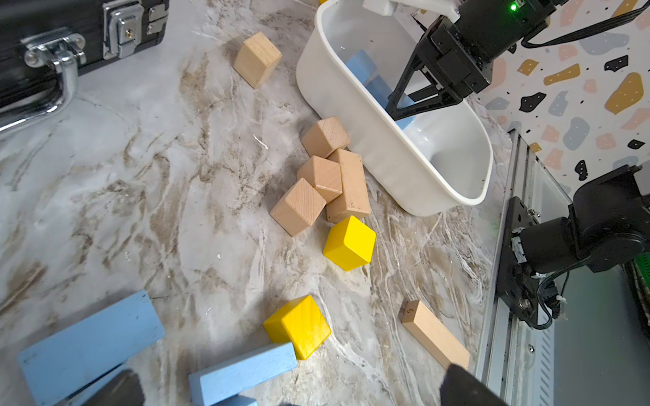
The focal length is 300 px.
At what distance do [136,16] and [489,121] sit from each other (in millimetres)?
621

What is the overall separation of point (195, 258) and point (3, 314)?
100 millimetres

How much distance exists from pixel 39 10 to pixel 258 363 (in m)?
0.215

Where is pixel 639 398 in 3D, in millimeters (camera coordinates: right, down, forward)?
(499, 293, 533)

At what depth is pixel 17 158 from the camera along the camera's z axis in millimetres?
160

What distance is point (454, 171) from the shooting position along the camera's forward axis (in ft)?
1.324

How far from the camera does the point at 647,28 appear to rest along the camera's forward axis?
1.789 feet

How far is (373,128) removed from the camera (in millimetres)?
299

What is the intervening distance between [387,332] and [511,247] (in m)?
0.274

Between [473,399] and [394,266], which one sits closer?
[473,399]

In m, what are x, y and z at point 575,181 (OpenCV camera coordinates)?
(0.529, -0.042, 0.710)

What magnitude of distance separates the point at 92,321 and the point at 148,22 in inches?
7.64

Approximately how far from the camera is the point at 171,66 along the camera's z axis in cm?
24.7

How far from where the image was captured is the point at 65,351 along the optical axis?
13.3cm

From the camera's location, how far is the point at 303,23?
38.7 centimetres

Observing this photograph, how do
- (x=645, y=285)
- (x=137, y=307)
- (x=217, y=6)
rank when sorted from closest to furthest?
(x=137, y=307), (x=217, y=6), (x=645, y=285)

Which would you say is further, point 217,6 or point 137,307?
point 217,6

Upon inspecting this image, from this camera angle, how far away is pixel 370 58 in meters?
0.412

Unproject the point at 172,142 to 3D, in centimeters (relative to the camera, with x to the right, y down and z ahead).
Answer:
(-11.9, -4.3, 22.2)

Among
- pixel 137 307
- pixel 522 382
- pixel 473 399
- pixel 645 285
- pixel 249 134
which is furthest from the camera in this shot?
pixel 645 285

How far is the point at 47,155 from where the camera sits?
170 millimetres

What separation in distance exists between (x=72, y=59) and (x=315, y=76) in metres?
0.199

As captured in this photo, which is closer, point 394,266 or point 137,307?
point 137,307
